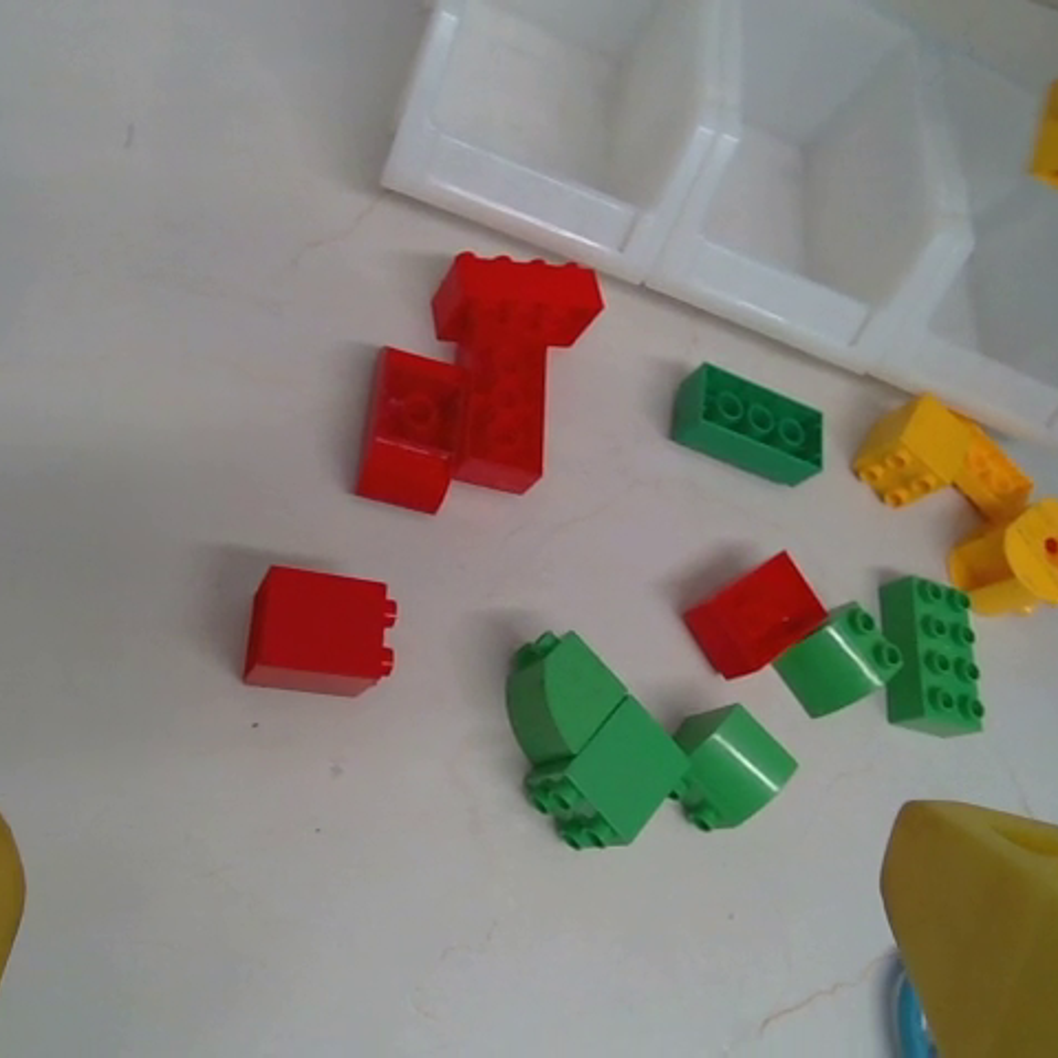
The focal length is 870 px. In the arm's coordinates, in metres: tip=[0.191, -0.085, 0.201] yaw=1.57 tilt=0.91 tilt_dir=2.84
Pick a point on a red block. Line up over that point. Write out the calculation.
Red block: at (318, 627)
Spot straight below the gripper: (223, 883)
Gap right in the picture ≈ 0.019 m
Gap up in the picture ≈ 0.072 m
Picture right, in the arm's axes = (cos(yaw), sin(yaw)) = (cos(1.57), sin(1.57)) = (0.001, 1.000)
Picture up, in the arm's axes = (-sin(yaw), cos(yaw)) = (-1.000, 0.001)
Move = gap right · picture right + gap up · picture up = 0.019 · (0.001, 1.000) + 0.072 · (-1.000, 0.001) = (-0.072, 0.019) m
New position = tip + move = (0.191, -0.085) + (-0.072, 0.019) = (0.119, -0.066) m
Length of the move = √((-0.072)² + 0.019²) = 0.074 m
Lined up before the move (within 0.02 m)? 0.074 ≥ 0.02, so no
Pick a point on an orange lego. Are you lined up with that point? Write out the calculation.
Orange lego: at (911, 452)
Spot straight below the gripper: (223, 883)
Gap right in the picture ≈ 0.285 m
Gap up in the picture ≈ 0.178 m
Picture right, in the arm's axes = (cos(yaw), sin(yaw)) = (cos(1.57), sin(1.57)) = (0.001, 1.000)
Picture up, in the arm's axes = (-sin(yaw), cos(yaw)) = (-1.000, 0.001)
Move = gap right · picture right + gap up · picture up = 0.285 · (0.001, 1.000) + 0.178 · (-1.000, 0.001) = (-0.178, 0.285) m
New position = tip + move = (0.191, -0.085) + (-0.178, 0.285) = (0.013, 0.200) m
Length of the move = √((-0.178)² + 0.285²) = 0.336 m
Lined up (within 0.02 m)? 0.336 ≥ 0.02, so no
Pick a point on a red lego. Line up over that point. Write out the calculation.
Red lego: at (417, 395)
Spot straight below the gripper: (223, 883)
Gap right in the picture ≈ 0.053 m
Gap up in the picture ≈ 0.166 m
Picture right, in the arm's axes = (cos(yaw), sin(yaw)) = (cos(1.57), sin(1.57)) = (0.001, 1.000)
Picture up, in the arm's axes = (-sin(yaw), cos(yaw)) = (-1.000, 0.001)
Move = gap right · picture right + gap up · picture up = 0.053 · (0.001, 1.000) + 0.166 · (-1.000, 0.001) = (-0.166, 0.053) m
New position = tip + move = (0.191, -0.085) + (-0.166, 0.053) = (0.025, -0.032) m
Length of the move = √((-0.166)² + 0.053²) = 0.174 m
Lined up before the move (within 0.02 m)? 0.174 ≥ 0.02, so no
